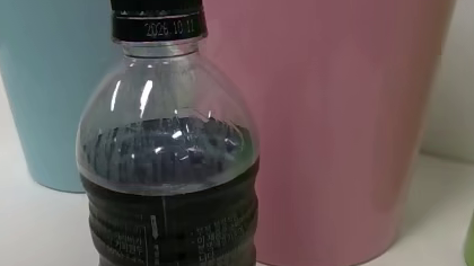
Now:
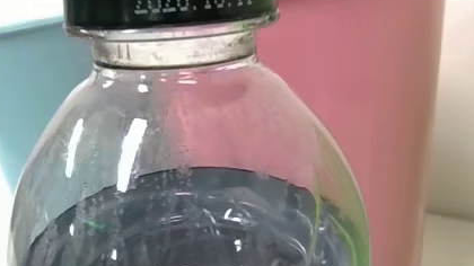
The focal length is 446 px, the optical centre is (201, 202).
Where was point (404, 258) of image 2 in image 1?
[405, 157]
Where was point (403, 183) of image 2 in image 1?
[419, 75]
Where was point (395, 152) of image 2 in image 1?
[418, 39]
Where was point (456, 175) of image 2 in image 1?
[443, 113]
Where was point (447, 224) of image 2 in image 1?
[428, 160]
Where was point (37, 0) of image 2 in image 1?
out of view
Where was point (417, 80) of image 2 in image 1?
out of view
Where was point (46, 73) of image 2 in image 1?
out of view
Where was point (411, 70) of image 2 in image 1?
out of view
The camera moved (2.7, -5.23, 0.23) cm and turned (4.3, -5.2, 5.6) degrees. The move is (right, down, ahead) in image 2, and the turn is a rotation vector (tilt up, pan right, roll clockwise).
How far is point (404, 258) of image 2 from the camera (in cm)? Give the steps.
Match in image 1: (405, 157)
Lens distortion: small
Without the rotation = (405, 157) rotated by (-4.3, 5.2, -5.6) degrees = (451, 167)
Shift in y = 167 - 258 = -91 px
Pixels from centre = 167 - 202 = -35 px
Depth = (focal length * move down - pixels from centre * move ahead) / shift = (446 * (-5.23) - (-35) * 0.23) / (-91) = (-2332.58 - (-8.05)) / (-91) = -2324.53 / (-91) = 25.5 cm
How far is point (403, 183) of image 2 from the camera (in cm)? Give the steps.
Match in image 1: (419, 75)
Lens distortion: small
Without the rotation = (419, 75) rotated by (-4.3, 5.2, -5.6) degrees = (454, 82)
Shift in y = 82 - 183 = -101 px
Pixels from centre = 82 - 202 = -120 px
Depth = (focal length * move down - pixels from centre * move ahead) / shift = (446 * (-5.23) - (-120) * 0.23) / (-101) = (-2332.58 - (-27.6)) / (-101) = -2304.98 / (-101) = 22.8 cm
